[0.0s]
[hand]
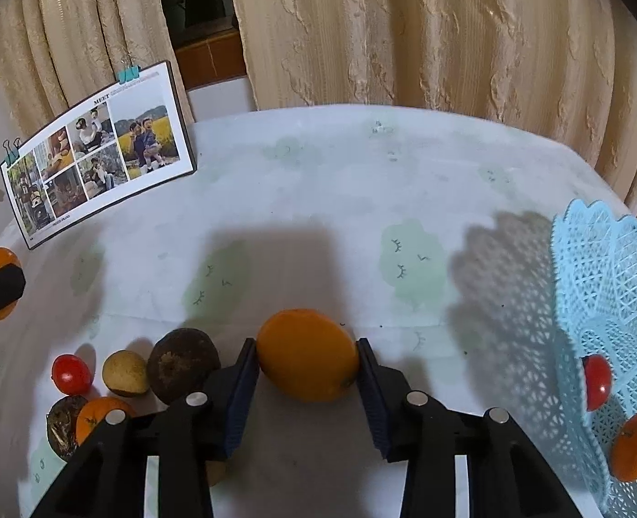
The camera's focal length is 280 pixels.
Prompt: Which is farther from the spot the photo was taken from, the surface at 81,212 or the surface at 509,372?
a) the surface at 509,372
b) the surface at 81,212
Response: b

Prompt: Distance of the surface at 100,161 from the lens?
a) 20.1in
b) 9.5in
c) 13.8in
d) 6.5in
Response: b

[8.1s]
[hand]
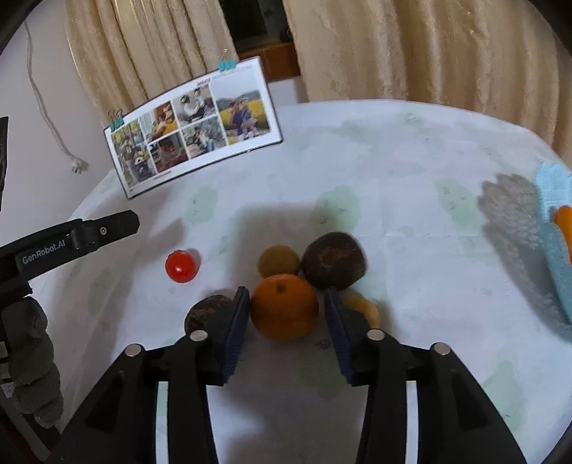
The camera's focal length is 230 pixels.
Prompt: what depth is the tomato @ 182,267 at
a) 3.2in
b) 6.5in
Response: b

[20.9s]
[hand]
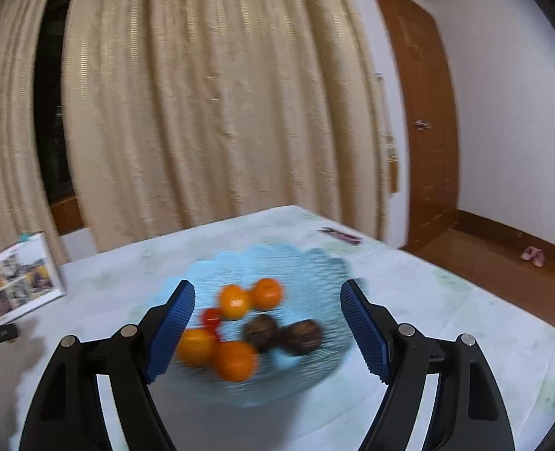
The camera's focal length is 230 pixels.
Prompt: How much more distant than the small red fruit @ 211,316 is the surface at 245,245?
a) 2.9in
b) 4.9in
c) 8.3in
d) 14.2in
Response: c

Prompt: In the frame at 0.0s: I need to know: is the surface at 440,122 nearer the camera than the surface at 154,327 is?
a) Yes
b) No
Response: b

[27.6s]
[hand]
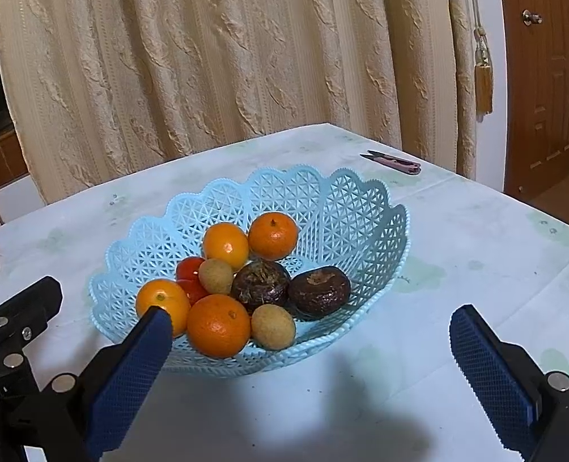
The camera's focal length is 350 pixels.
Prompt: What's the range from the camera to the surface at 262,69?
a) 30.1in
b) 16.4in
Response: a

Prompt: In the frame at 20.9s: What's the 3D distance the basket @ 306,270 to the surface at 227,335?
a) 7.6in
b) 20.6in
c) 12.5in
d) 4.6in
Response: d

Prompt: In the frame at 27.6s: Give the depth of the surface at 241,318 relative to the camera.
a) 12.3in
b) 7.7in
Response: b

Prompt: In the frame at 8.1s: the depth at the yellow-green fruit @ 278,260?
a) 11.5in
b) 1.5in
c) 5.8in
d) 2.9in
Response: c

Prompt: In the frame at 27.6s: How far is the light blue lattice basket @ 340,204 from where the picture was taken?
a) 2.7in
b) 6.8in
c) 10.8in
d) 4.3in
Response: c

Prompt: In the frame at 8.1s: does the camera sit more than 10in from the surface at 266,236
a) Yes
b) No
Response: b

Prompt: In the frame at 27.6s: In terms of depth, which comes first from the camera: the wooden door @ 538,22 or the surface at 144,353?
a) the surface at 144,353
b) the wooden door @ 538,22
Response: a

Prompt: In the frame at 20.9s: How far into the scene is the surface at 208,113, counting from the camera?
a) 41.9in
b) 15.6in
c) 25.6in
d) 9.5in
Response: c

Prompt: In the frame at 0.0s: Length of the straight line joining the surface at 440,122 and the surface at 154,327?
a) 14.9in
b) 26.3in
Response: a

